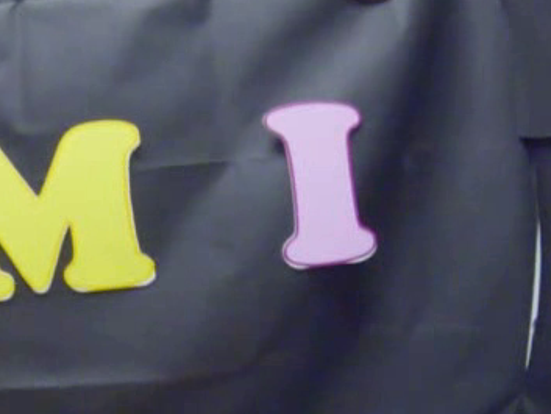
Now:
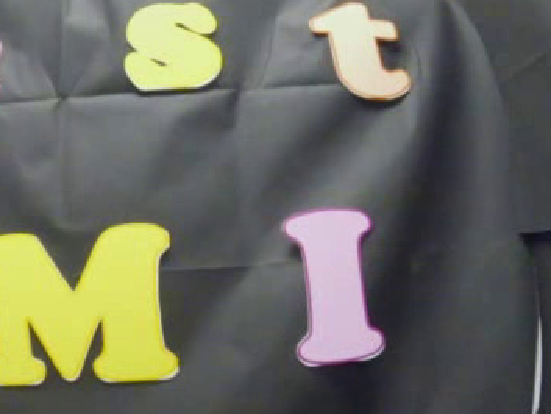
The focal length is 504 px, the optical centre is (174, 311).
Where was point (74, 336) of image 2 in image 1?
[41, 245]
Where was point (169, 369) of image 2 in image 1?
[145, 275]
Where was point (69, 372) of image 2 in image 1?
[39, 284]
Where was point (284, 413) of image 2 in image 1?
[271, 318]
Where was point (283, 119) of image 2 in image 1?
[261, 12]
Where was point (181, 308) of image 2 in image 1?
[156, 209]
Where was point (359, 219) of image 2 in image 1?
[348, 113]
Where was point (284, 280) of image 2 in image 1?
[267, 176]
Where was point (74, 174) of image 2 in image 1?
[33, 75]
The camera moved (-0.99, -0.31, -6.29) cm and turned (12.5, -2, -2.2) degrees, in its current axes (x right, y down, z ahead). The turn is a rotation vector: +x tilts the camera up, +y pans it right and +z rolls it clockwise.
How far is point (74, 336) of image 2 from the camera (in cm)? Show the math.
In image 1: (41, 245)
Lens distortion: too large to triangulate
Depth by eye ≈ 86.3 cm
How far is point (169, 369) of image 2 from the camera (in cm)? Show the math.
In image 1: (145, 275)
Lens distortion: too large to triangulate
Depth by eye ≈ 86.4 cm
